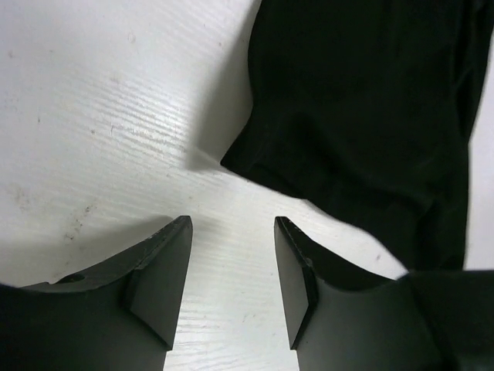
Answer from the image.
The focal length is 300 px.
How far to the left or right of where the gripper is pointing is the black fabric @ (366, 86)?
10.6 cm to the right
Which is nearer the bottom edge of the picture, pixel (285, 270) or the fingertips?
pixel (285, 270)
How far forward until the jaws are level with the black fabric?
13.6 cm
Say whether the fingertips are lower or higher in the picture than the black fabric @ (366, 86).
lower
